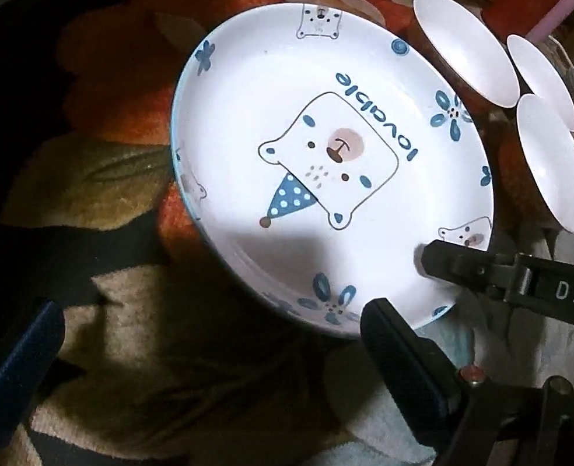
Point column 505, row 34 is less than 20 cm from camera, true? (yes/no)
no
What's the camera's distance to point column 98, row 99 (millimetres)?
165
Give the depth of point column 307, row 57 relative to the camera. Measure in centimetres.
20.1
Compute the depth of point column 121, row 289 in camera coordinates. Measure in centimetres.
14.8
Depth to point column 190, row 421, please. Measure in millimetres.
143
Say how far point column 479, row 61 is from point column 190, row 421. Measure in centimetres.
32.3
